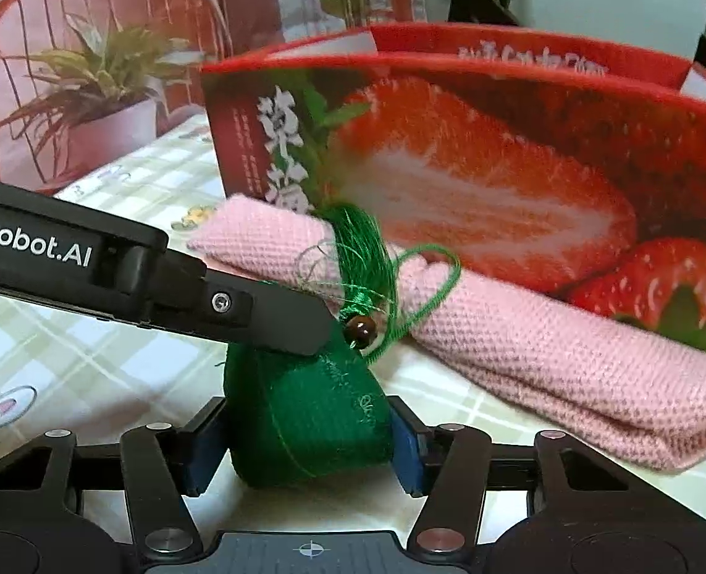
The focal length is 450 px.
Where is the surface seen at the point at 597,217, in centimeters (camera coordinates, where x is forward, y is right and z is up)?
(17.7, 10.6, 3.0)

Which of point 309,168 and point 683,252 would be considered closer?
point 683,252

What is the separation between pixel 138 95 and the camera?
0.588 meters

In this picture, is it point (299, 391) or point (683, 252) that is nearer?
point (299, 391)

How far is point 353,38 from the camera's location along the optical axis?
376mm

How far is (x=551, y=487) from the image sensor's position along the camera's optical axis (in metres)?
0.069

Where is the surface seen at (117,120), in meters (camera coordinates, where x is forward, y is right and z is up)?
(0.580, -0.338, 0.247)

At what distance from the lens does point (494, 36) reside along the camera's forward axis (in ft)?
1.138

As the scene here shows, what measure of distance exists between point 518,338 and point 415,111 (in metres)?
0.109

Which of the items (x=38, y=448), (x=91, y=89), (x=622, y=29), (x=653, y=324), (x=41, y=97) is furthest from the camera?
(x=622, y=29)

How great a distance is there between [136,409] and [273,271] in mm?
100

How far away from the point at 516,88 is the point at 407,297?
106mm

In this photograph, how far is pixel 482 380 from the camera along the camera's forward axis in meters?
0.197

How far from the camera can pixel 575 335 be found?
183 millimetres

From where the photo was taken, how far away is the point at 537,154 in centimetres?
17.9

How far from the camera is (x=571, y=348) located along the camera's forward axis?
7.03 inches

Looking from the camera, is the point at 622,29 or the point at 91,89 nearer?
the point at 91,89

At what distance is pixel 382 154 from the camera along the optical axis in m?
0.219

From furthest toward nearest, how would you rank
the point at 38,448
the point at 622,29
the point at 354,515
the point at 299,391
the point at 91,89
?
1. the point at 622,29
2. the point at 91,89
3. the point at 354,515
4. the point at 299,391
5. the point at 38,448

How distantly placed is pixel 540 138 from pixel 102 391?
24.3 centimetres

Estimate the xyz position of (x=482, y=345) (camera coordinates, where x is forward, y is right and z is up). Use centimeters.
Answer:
(19.3, 5.6, -2.5)

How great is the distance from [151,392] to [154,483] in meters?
0.161

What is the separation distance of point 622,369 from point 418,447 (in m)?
0.117
